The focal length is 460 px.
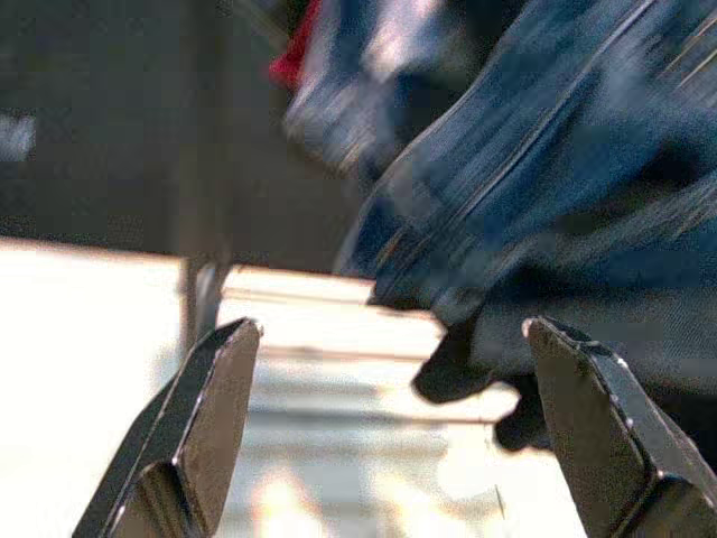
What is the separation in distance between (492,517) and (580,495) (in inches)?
34.74

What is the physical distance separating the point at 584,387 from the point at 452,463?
0.858 m

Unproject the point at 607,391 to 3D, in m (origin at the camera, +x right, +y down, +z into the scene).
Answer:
(0.043, 0.021, 0.078)

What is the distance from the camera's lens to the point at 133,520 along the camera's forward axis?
0.206 feet

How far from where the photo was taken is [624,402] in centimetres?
7.6

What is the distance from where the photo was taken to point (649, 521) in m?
0.069

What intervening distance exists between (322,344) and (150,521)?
0.840 m

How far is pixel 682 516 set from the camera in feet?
0.212

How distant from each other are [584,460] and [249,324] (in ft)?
0.244

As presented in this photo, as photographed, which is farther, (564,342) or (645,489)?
(564,342)

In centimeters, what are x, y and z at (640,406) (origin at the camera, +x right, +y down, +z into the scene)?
(4.6, 2.3, 7.5)

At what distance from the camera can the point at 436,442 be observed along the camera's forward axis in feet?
2.847

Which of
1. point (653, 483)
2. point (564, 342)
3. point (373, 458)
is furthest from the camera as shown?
point (373, 458)

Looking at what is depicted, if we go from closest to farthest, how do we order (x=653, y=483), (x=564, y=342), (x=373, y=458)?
(x=653, y=483)
(x=564, y=342)
(x=373, y=458)

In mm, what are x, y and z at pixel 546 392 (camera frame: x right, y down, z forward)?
(42, 28, 103)

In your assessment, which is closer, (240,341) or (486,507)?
(240,341)

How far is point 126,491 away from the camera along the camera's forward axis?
0.207 feet

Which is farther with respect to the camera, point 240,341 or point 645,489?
point 240,341

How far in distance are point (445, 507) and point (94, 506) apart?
2.861 feet

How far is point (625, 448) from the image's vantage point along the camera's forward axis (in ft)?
0.235

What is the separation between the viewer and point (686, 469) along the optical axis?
6.4 cm

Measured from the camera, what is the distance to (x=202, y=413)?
74 mm
